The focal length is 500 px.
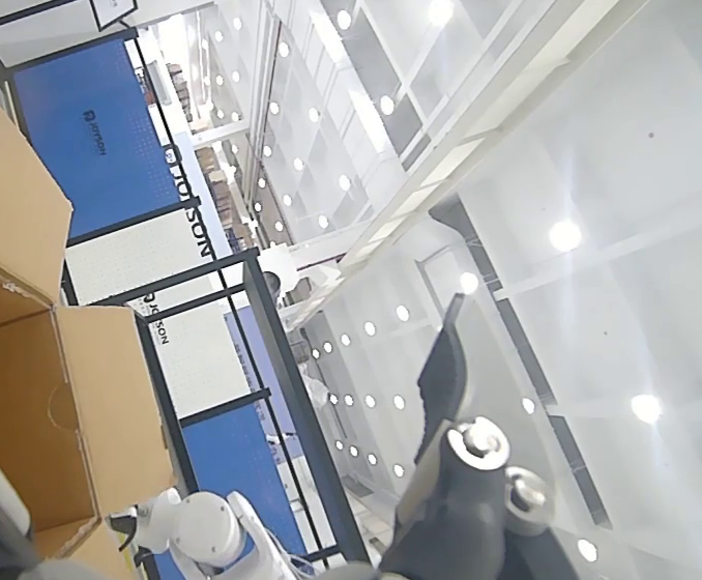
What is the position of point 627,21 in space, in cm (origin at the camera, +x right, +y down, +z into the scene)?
(223.1, -218.8, 455.9)

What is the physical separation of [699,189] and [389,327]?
3792 millimetres

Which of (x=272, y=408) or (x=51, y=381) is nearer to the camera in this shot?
(x=51, y=381)

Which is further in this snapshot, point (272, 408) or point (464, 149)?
point (464, 149)

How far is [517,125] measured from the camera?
17.107 feet

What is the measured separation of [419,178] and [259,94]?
2.14 metres

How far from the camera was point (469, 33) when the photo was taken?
190.99 inches

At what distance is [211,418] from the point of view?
309.5 cm

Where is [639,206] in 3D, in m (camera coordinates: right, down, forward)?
(2.401, -0.712, 4.883)

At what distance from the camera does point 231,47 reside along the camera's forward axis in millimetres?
5434

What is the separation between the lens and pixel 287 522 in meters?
3.15

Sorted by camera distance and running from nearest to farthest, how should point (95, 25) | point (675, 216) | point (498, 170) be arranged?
point (95, 25), point (675, 216), point (498, 170)

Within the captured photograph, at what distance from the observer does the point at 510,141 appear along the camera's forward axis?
5.53 m

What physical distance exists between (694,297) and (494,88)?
93.10 inches

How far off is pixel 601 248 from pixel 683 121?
1.21 meters

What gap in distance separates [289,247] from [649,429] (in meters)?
4.18

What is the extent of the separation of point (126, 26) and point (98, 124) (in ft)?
2.42

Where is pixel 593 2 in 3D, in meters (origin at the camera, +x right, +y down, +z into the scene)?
(1.922, -2.296, 4.420)

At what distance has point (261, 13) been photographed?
5.12 meters

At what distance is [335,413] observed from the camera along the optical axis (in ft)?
24.25

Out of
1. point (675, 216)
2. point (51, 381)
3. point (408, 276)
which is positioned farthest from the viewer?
point (408, 276)

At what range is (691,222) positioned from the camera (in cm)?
463.4

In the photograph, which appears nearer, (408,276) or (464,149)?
(464,149)
